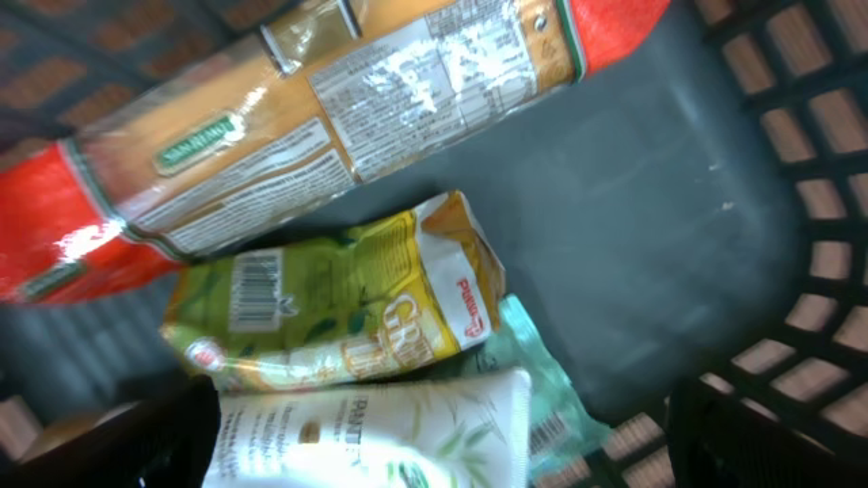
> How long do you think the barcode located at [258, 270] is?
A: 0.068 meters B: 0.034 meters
B
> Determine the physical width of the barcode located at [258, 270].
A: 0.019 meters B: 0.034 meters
A
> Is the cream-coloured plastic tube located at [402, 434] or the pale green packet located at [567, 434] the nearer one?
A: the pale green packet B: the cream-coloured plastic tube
B
